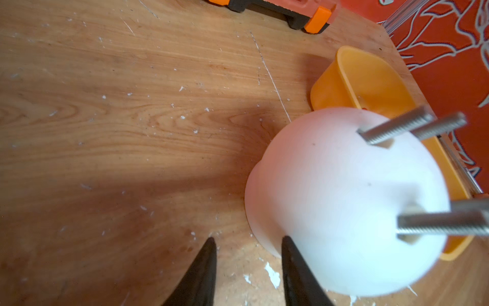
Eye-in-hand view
Prompt: Follow the gripper's pointing line: does it get within 1.9 inches of the screw @ (413, 119)?
A: No B: Yes
Response: A

Prompt: Could you tell me how far to the left or right the yellow tray @ (359, 82) is from the fingers?
A: right: 7.5 inches B: left: 7.5 inches
Response: A

Prompt: How much more forward travel do the fingers need to be level with the screw @ (413, 119)?
Response: 0.4 inches

Prompt: Am I supposed to move up or down in my camera frame to point at the yellow tray @ (359, 82)?
A: up B: down
Response: A

